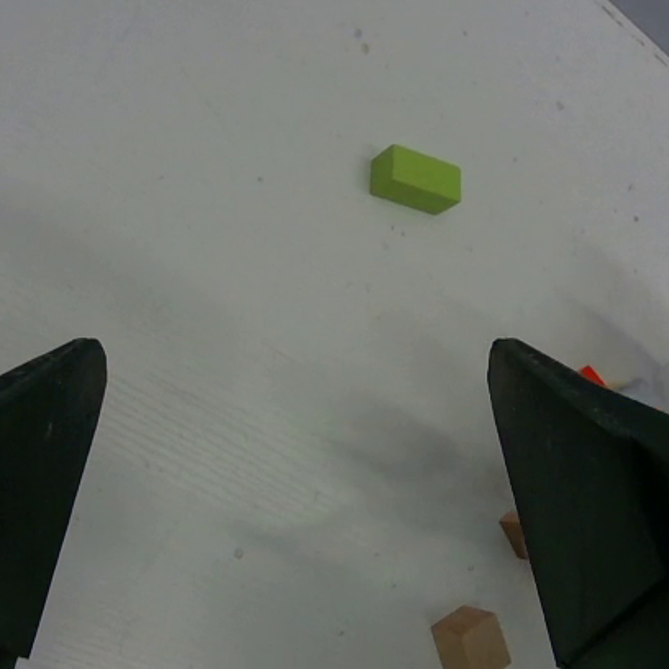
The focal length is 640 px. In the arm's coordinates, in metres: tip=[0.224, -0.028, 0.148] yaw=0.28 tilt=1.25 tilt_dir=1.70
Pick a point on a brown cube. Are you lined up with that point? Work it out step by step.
Brown cube: at (469, 640)
Spot straight below the gripper: (153, 452)
Gap right in the picture ≈ 0.151 m
Gap up in the picture ≈ -0.080 m
Picture right, in the arm's axes = (cos(yaw), sin(yaw)) = (cos(0.28), sin(0.28)) = (0.961, 0.276)
Picture up, in the arm's axes = (-sin(yaw), cos(yaw)) = (-0.276, 0.961)
Move = gap right × picture right + gap up × picture up = 0.151 × (0.961, 0.276) + (-0.080) × (-0.276, 0.961) = (0.167, -0.035) m
Goal = tip + move = (0.224, -0.028) + (0.167, -0.035) = (0.391, -0.063) m
Distance to move = √(0.167² + (-0.035)²) = 0.171 m
Lined up (within 0.02 m)? 0.171 ≥ 0.02, so no
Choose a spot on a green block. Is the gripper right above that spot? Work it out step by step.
Green block: at (410, 177)
Spot straight below the gripper: (153, 452)
Gap right in the picture ≈ 0.124 m
Gap up in the picture ≈ 0.155 m
Picture right, in the arm's axes = (cos(yaw), sin(yaw)) = (cos(0.28), sin(0.28)) = (0.961, 0.276)
Picture up, in the arm's axes = (-sin(yaw), cos(yaw)) = (-0.276, 0.961)
Move = gap right × picture right + gap up × picture up = 0.124 × (0.961, 0.276) + 0.155 × (-0.276, 0.961) = (0.076, 0.183) m
Goal = tip + move = (0.224, -0.028) + (0.076, 0.183) = (0.300, 0.155) m
Distance to move = √(0.076² + 0.183²) = 0.198 m
Lined up (within 0.02 m)? 0.198 ≥ 0.02, so no
